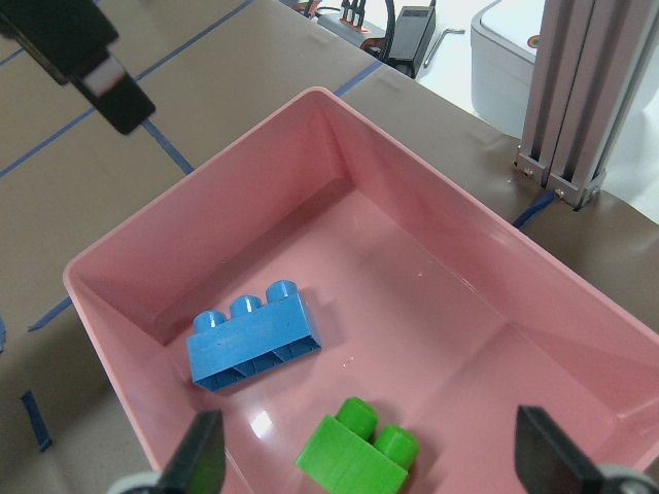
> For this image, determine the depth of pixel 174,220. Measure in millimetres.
375 mm.
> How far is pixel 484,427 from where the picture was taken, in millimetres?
I'd estimate 322 mm.
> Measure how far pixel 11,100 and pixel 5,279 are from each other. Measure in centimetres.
Estimated: 30.9 cm.
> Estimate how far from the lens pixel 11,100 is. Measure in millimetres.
It's 663 mm away.
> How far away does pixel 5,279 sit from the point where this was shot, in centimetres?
Pixel 5,279 sits about 49.7 cm away.
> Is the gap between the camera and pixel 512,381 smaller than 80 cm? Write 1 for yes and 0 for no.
1
